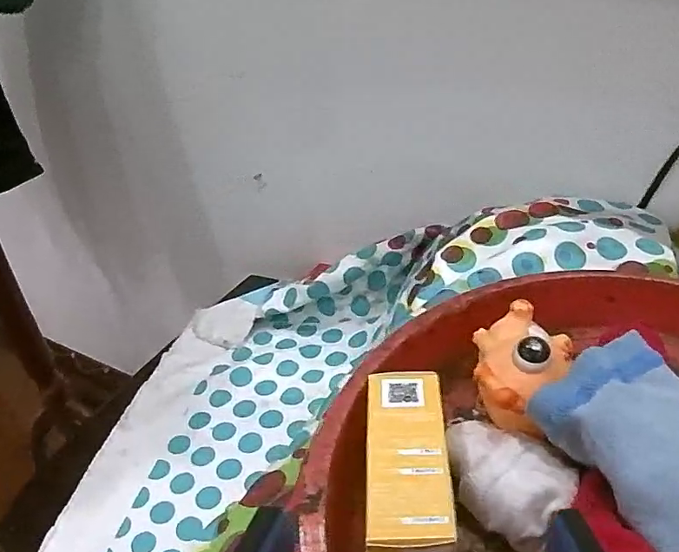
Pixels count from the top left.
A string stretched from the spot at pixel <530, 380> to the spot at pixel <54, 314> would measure 1.34m.
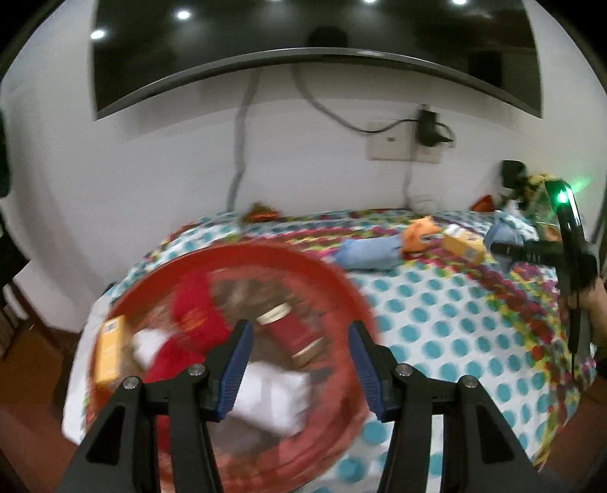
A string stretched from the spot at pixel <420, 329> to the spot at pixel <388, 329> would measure 0.04m.
